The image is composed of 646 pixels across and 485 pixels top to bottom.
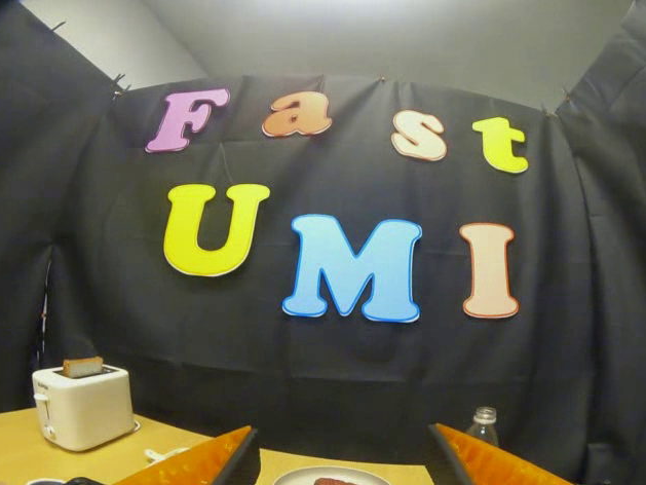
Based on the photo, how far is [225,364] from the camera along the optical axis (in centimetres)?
79.7

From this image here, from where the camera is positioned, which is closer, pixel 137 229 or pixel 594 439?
pixel 594 439

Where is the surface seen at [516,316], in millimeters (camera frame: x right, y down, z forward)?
(489, 199, 732)

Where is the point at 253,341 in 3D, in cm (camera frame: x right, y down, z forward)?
(-18.1, 28.2, 80.6)

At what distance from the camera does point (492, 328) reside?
2.403 feet

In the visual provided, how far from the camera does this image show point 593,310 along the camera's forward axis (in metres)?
0.663

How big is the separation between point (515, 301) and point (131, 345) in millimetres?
1097

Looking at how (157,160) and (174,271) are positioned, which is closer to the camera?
(174,271)

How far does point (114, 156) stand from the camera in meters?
1.125

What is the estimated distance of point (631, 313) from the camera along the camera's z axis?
569mm

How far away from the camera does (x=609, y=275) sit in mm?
654

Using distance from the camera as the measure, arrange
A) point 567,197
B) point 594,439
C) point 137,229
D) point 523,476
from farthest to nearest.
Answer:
point 137,229, point 567,197, point 594,439, point 523,476

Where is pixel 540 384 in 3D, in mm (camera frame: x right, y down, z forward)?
(557, 391, 651)

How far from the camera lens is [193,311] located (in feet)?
2.822

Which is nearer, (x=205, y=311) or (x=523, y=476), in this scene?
(x=523, y=476)

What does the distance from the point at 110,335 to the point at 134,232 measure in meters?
0.385

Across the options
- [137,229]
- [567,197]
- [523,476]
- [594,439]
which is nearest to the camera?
[523,476]

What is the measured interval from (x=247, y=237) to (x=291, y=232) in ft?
0.409

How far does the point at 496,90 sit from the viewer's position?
1.043 metres

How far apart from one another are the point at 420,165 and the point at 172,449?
1.021m

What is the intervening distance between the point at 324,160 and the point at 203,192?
1.232ft

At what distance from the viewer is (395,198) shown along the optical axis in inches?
34.78

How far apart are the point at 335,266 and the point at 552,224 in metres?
0.630
